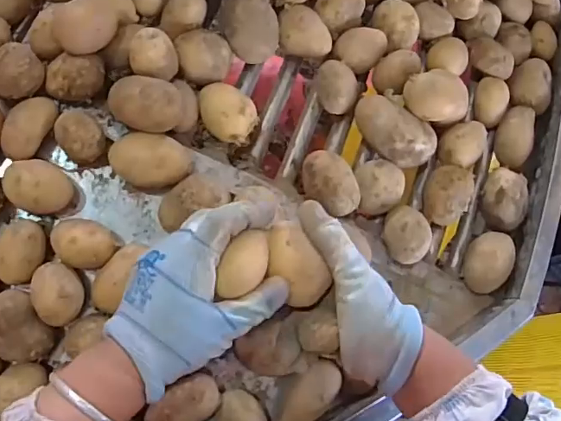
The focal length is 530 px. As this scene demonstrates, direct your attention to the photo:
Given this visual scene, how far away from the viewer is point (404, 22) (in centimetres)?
51.9

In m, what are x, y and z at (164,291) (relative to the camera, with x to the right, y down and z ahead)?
(-0.070, 0.049, 0.314)

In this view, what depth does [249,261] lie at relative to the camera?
334 millimetres

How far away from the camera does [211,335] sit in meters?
0.318

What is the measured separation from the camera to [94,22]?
16.43 inches

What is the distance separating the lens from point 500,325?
1.602 feet

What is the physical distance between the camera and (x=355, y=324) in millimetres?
338

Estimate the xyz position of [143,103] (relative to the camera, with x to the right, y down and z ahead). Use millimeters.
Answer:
(-111, -89, 422)

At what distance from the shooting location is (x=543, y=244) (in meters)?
0.509

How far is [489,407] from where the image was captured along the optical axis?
11.96 inches

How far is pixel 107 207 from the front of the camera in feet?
1.532
